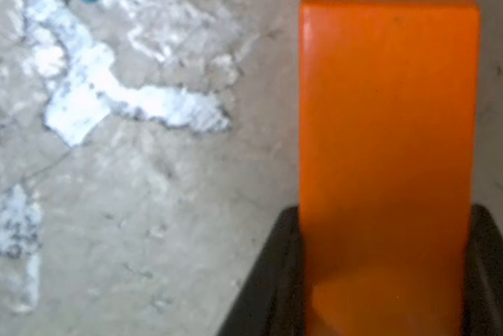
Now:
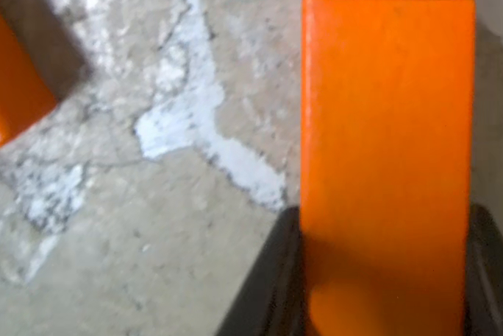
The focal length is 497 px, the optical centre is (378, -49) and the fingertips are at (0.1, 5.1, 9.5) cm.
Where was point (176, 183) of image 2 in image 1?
[116, 154]
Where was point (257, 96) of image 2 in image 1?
[144, 34]
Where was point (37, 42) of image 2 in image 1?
out of view
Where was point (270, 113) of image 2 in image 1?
[166, 44]
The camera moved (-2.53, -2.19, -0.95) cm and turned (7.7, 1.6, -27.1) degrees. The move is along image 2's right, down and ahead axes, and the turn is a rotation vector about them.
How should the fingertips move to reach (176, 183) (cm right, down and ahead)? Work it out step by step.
Match in image 1: (116, 154)
Lens distortion: small
Without the rotation = (116, 154) rotated by (-7.7, -1.6, 27.1) degrees = (1, 79)
Disparity in x = 1 - 176 = -175 px
Pixels from centre = 1 - 378 = -377 px
Depth = (focal length * move right - pixels from centre * move ahead) / disparity = (497 * (-2.53) - (-377) * (-0.95)) / (-175) = (-1257.41 - 358.15) / (-175) = -1615.56 / (-175) = 9.2 cm
Right of the camera: about -3.8 cm
Down from the camera: about 4.0 cm
Offset = (right, down, depth) - fingertips = (-3.8, 4.0, 9.2) - (0.1, 5.1, 9.5) = (-3.9, -1.1, -0.3) cm
Between the fingers? maybe
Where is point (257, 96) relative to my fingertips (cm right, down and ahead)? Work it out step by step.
Match in image 1: (144, 34)
Lens distortion: small
Without the rotation = (144, 34) rotated by (-7.7, -1.6, 27.1) degrees = (95, -21)
Disparity in x = 95 - 257 = -162 px
Pixels from centre = 95 - 378 = -283 px
Depth = (focal length * move right - pixels from centre * move ahead) / disparity = (497 * (-2.53) - (-283) * (-0.95)) / (-162) = (-1257.41 - 268.85) / (-162) = -1526.26 / (-162) = 9.4 cm
Right of the camera: about -2.3 cm
Down from the camera: about 2.6 cm
Offset = (right, down, depth) - fingertips = (-2.3, 2.6, 9.4) - (0.1, 5.1, 9.5) = (-2.4, -2.5, -0.1) cm
Between the fingers? no
